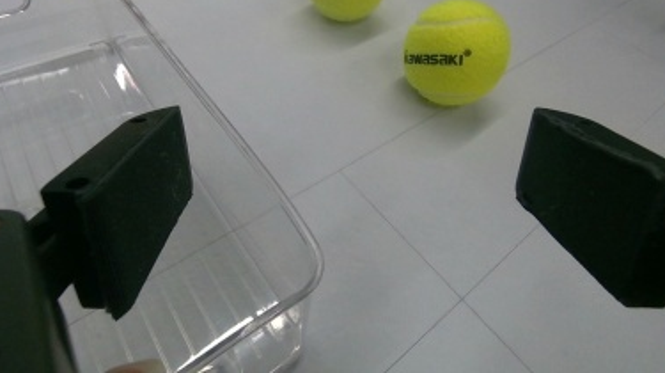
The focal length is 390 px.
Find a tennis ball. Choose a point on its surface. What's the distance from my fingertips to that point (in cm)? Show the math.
Where the fingertips would meet: pixel (346, 143), depth: about 10.8 cm
Tennis ball: pixel (456, 54), depth: about 22.0 cm
Forward = object depth - fingertip depth = 22.0 - 10.8 = 11.2 cm
Right of the fingertips: about 6.8 cm
Down from the fingertips: about -5.6 cm
Straight-line distance = sqrt(forward^2 + right^2 + down^2) = sqrt(11.2^2 + 6.8^2 + (-5.6)^2) = 14.2 cm
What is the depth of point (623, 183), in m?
0.07
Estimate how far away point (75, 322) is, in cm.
15.6
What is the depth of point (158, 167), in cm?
8.3
